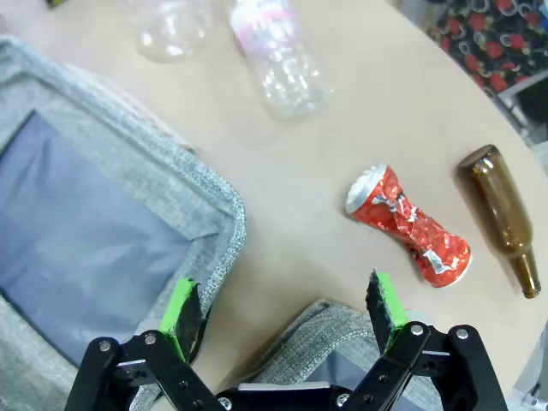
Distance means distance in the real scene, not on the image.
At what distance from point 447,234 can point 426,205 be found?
55mm

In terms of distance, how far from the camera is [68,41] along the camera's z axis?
248 millimetres

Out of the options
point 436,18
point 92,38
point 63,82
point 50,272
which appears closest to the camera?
point 63,82

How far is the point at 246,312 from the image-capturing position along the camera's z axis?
0.25m

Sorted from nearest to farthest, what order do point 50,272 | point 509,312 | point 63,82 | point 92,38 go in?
point 63,82 < point 50,272 < point 92,38 < point 509,312

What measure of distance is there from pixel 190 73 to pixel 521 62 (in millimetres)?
800

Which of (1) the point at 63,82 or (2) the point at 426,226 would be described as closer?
(1) the point at 63,82

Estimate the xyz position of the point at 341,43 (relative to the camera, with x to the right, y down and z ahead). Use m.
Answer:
(0.070, -0.176, 0.290)

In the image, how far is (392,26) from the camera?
303 mm

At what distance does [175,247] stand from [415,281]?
224 mm

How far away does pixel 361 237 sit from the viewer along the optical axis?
0.27m

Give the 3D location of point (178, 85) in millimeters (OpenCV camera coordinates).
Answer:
(-88, -116, 262)

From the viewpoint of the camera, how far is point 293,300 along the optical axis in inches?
10.24

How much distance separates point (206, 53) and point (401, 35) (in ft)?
0.73

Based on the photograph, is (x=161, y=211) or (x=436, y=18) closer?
(x=161, y=211)

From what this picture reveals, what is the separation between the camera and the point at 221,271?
0.16 meters

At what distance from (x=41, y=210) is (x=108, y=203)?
72 millimetres

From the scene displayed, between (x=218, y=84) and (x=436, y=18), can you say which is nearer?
(x=218, y=84)

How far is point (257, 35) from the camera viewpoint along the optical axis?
0.24 meters

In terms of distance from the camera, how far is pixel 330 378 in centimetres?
25.0

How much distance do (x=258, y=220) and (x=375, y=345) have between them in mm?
151

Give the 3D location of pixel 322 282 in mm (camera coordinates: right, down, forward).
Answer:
(42, 61, 265)

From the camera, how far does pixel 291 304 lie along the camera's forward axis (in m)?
0.26
